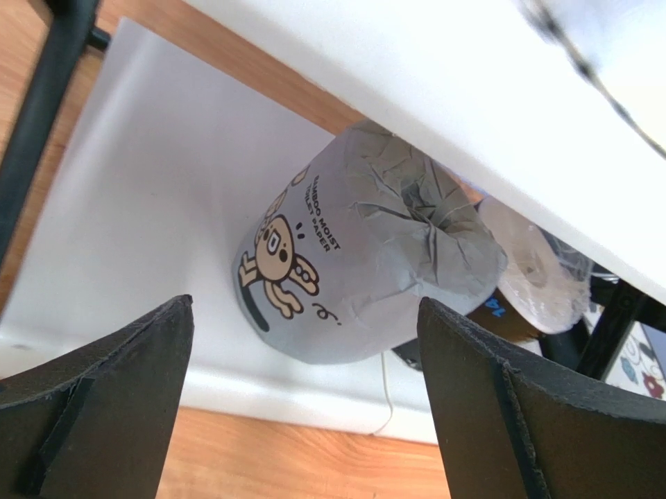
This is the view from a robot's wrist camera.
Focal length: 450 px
the point at 146,194 depth value: 26.0 cm
the grey roll at 378,249 camera depth: 20.1 cm
the point at 261,210 / the point at 159,425 distance: 21.8 cm
